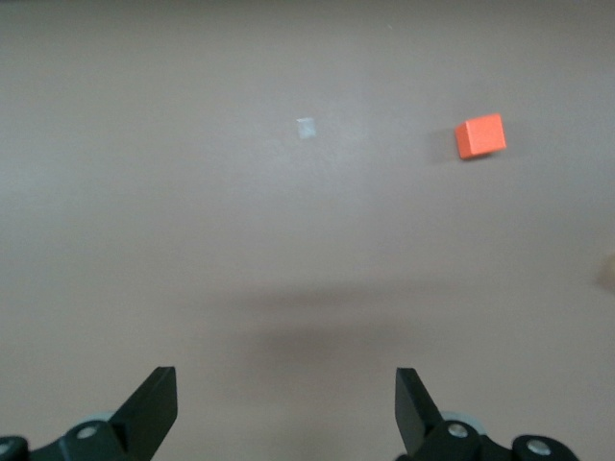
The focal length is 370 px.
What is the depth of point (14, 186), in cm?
60.0
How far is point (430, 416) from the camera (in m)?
0.11
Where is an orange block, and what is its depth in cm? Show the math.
Pixel: (479, 134)
Edge pixels: (475, 118), (485, 155)
Size in the image = √((485 - 475)² + (155 - 118)²) = 38 px
Physical size ≈ 5.2 cm
Distance from the camera = focal length · physical size / size in the image = 370 · 5.2 / 38 = 50.6 cm
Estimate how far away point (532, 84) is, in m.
0.56
